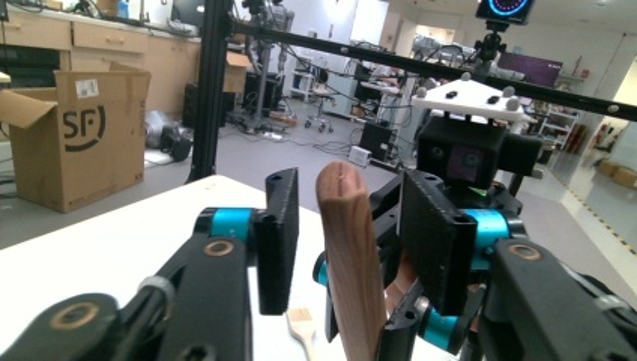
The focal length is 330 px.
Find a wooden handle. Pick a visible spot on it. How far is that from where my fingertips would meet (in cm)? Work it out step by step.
Where the fingertips would meet: pixel (348, 198), depth ≈ 11.2 cm
Wooden handle: pixel (350, 263), depth ≈ 9.4 cm
Forward = object depth - fingertip depth = 9.4 - 11.2 = -1.8 cm
Right of the fingertips ≈ -0.1 cm
Down from the fingertips ≈ 1.8 cm
Distance = √(forward² + right² + down²) = √((-1.8)² + (-0.1)² + 1.8²) = 2.5 cm
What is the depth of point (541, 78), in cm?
530.1
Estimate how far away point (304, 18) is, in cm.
516.7
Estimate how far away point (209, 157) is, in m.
1.478
